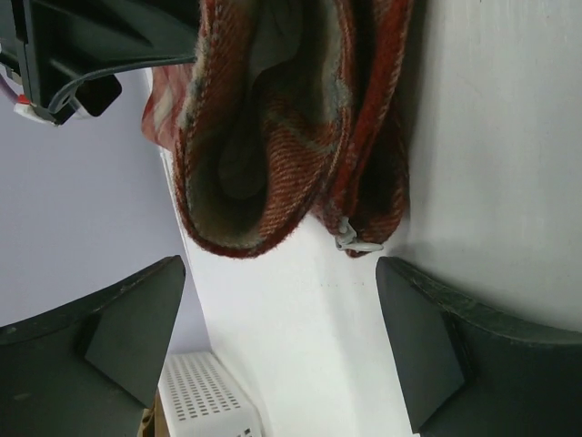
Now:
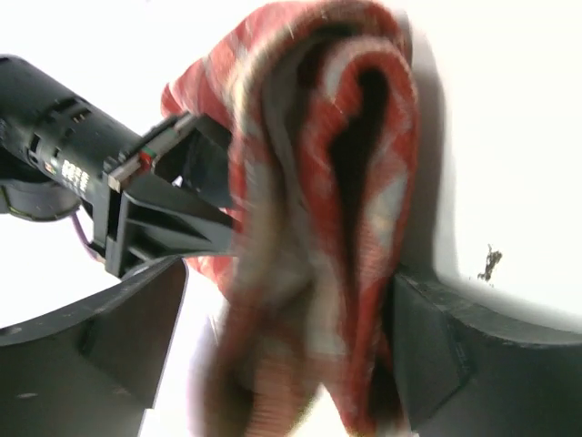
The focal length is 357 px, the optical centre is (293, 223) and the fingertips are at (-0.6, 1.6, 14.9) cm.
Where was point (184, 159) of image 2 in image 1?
out of view
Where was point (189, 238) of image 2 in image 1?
[125, 43]
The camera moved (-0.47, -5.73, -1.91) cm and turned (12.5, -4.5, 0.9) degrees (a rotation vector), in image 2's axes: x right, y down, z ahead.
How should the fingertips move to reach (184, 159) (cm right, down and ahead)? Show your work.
Same point in image 1: out of view, so can't triangulate
Estimated depth ~ 23.8 cm
Right of the camera = (x - centre x) * depth / focal length = (184 - 293) * 23.8 / 357 = -7.3 cm
Down from the camera = (y - centre y) * depth / focal length = (159 - 223) * 23.8 / 357 = -4.3 cm
Offset = (right, down, depth) - fingertips = (-7.3, -4.3, 23.8) - (-0.6, 1.6, 14.9) = (-6.7, -5.9, 8.9) cm
Between the fingers? no
